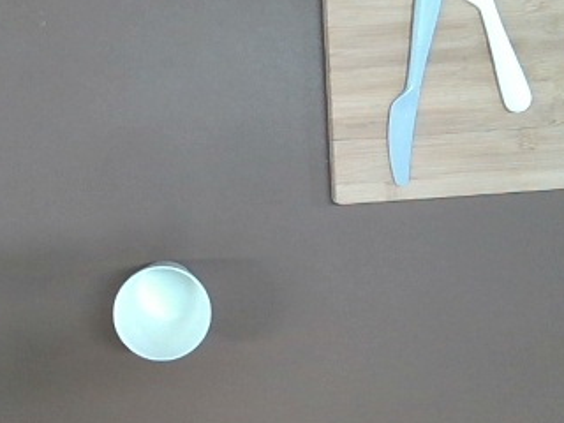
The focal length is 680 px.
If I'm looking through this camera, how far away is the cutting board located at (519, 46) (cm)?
60.7
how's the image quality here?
a bit soft and grainy, with dim lighting
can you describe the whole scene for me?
this is a top-down view of a plain greyish brown surface. a pale round cup or bowl sits toward the lower left, and a light wooden board pokes in at the upper right. on the board there's a light blue knife and a white utensil that's partly out of frame.
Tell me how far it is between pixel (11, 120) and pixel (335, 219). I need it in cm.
29.5
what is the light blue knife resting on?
the light blue knife is resting on a wooden board.
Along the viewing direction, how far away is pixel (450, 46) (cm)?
59.9
